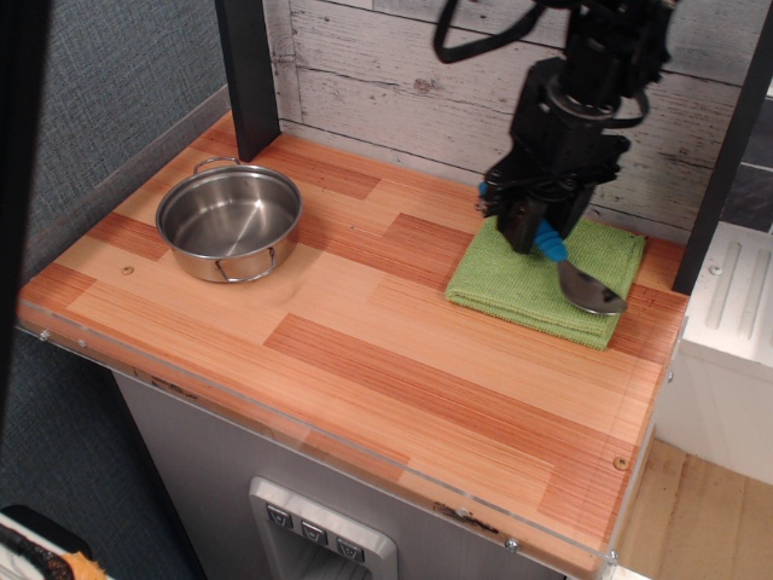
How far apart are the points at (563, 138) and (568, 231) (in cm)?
8.8
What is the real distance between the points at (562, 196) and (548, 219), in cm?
2.3
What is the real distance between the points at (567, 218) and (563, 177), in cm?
4.6
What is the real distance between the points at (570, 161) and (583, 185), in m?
0.032
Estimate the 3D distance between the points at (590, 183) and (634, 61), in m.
0.098
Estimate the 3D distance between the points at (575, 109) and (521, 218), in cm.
7.6
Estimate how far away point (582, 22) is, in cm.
38.4
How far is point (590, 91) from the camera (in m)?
0.382
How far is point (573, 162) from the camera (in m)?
0.421
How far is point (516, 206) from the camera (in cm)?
43.9
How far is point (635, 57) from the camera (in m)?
0.356
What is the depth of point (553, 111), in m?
0.404
